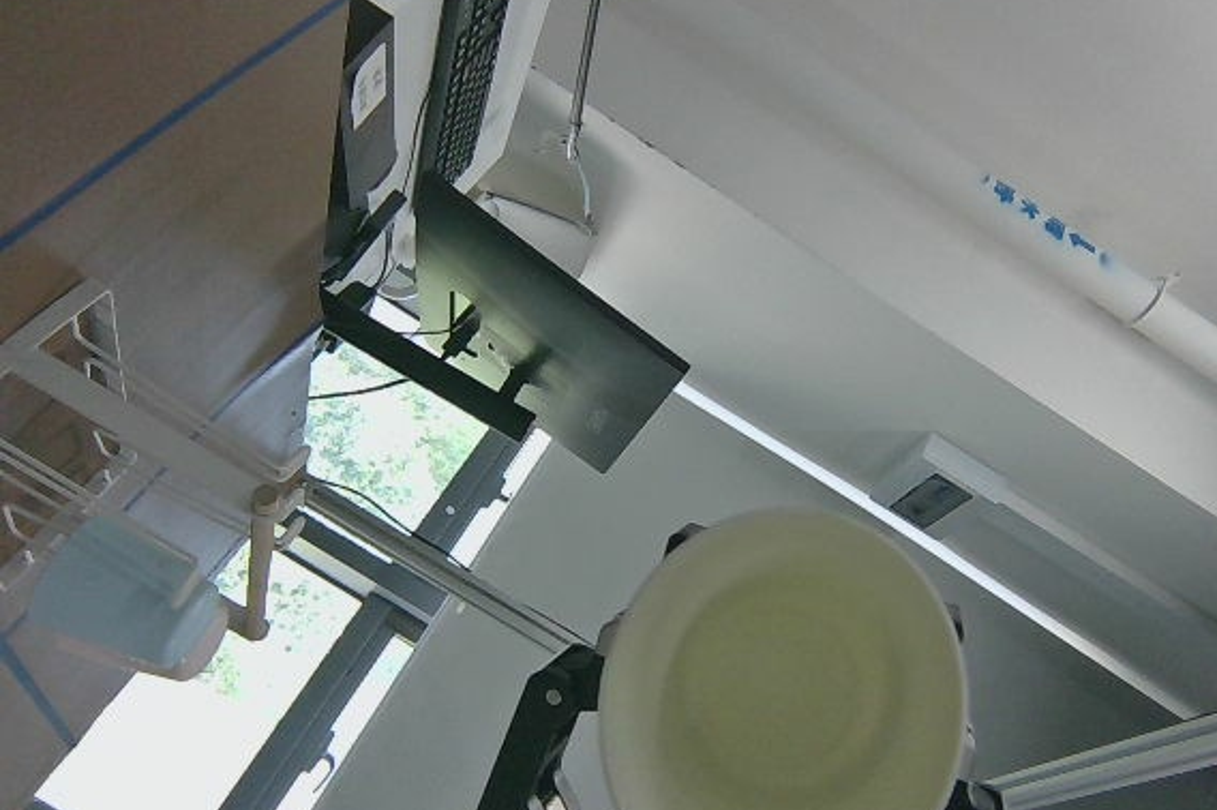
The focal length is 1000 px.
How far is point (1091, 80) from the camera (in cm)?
248.1
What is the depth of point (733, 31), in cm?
240.8
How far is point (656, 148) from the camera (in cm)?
231.6
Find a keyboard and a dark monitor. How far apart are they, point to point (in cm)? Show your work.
Keyboard: pixel (474, 7), depth: about 115.6 cm
Dark monitor: pixel (549, 343), depth: about 107.5 cm
Gap across the image: about 40.8 cm
Depth gap = 115.6 - 107.5 = 8.1 cm
Total distance = sqrt(gap across the image^2 + depth gap^2) = sqrt(40.8^2 + 8.1^2) = 41.6 cm
